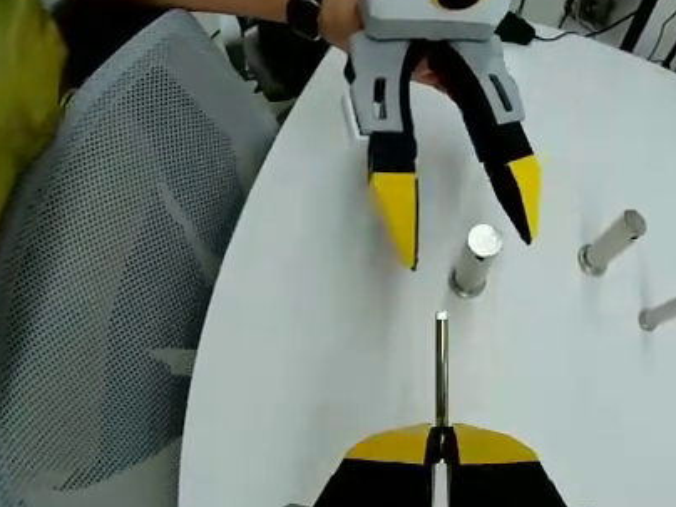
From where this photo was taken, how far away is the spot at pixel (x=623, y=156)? The spot at pixel (x=623, y=156) sits 0.258 m from the camera.
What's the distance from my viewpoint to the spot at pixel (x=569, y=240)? Measured from the camera, the spot at pixel (x=569, y=240) is 0.232 m away.
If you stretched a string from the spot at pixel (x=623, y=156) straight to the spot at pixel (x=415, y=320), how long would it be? Between the spot at pixel (x=623, y=156) and the spot at pixel (x=415, y=320), the distance is 0.269 m.
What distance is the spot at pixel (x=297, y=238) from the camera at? Looking through the camera, the spot at pixel (x=297, y=238) is about 0.271 m away.
